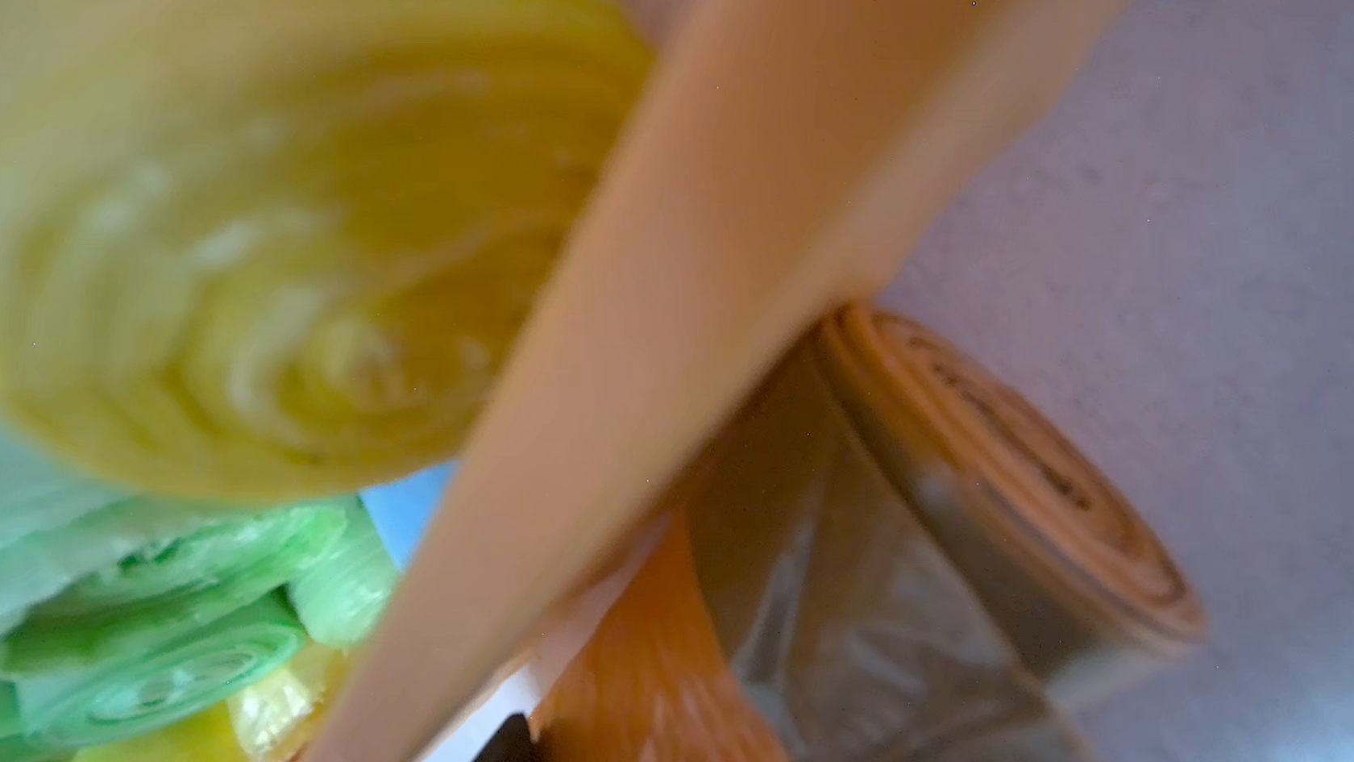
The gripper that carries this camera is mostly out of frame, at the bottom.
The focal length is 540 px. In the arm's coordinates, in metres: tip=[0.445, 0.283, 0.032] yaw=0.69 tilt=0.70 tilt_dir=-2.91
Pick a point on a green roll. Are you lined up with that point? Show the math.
Green roll: pixel (102, 705)
Spot straight below the gripper: (700, 741)
Gap right in the picture: about -0.106 m
Gap up in the picture: about -0.006 m, after correcting for the viewing angle (in raw pixels, the point is above the landing spot)
Picture right, in the arm's axes = (cos(yaw), sin(yaw)) = (cos(0.69), sin(0.69)) = (0.771, 0.637)
Picture up, in the arm's axes = (-sin(yaw), cos(yaw)) = (-0.637, 0.771)
Move = gap right * picture right + gap up * picture up = -0.106 * (0.771, 0.637) + (-0.006) * (-0.637, 0.771) = (-0.078, -0.072) m
Target = tip + move = (0.445, 0.283) + (-0.078, -0.072) = (0.367, 0.211) m
Length of the move = sqrt((-0.078)^2 + (-0.072)^2) = 0.106 m
Lined up (within 0.02 m)? 0.106 >= 0.02, so no
